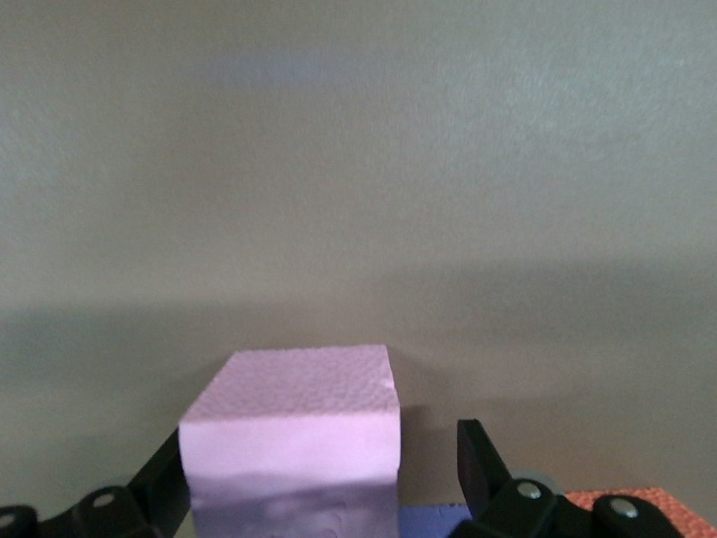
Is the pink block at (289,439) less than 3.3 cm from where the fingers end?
Nope.
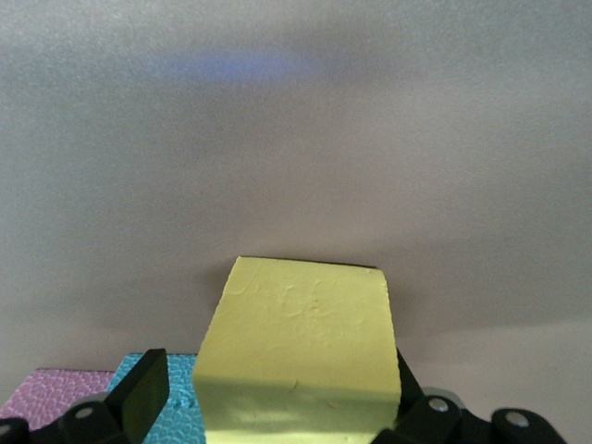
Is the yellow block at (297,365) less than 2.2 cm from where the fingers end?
Nope.
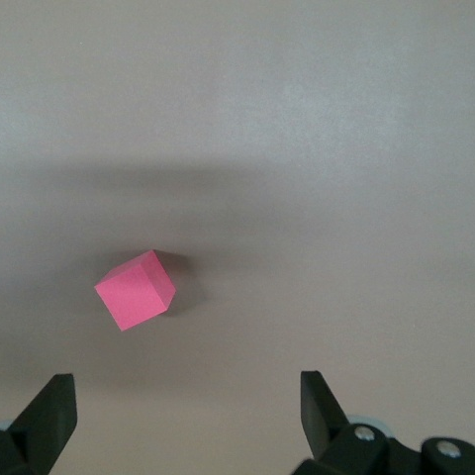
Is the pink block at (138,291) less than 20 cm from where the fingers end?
Nope.
